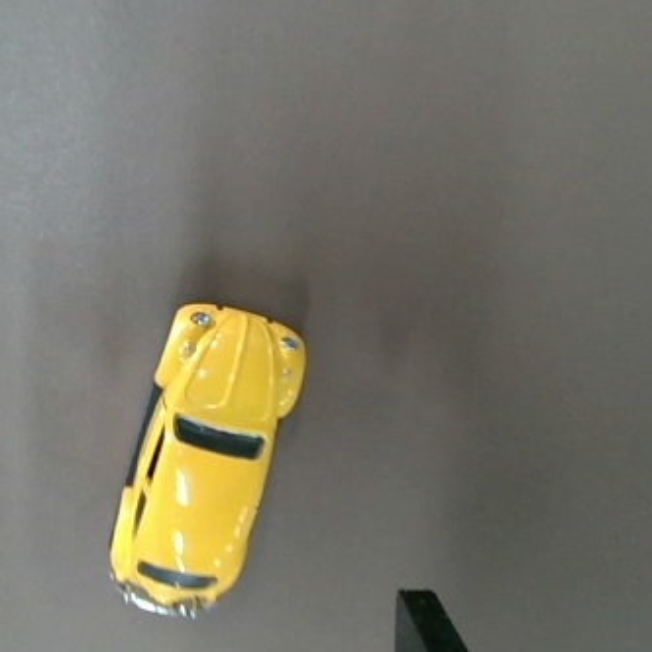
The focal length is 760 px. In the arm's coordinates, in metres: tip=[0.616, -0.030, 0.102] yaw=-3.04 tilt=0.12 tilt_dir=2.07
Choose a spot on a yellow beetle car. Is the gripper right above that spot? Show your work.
Yellow beetle car: at (230, 364)
Where the gripper would land: (177, 468)
Error right in the picture ≈ 0.017 m
Error up in the picture ≈ 0.030 m
Picture right, in the arm's axes = (cos(yaw), sin(yaw)) = (cos(-3.04), sin(-3.04)) = (-0.995, -0.101)
Picture up, in the arm's axes = (-sin(yaw), cos(yaw)) = (0.101, -0.995)
Move = error right × picture right + error up × picture up = 0.017 × (-0.995, -0.101) + 0.030 × (0.101, -0.995) = (-0.014, -0.032) m
New position = tip + move = (0.616, -0.030) + (-0.014, -0.032) = (0.602, -0.062) m
Distance to move = √((-0.014)² + (-0.032)²) = 0.035 m
Lined up (within 0.02 m)? 0.035 ≥ 0.02, so no
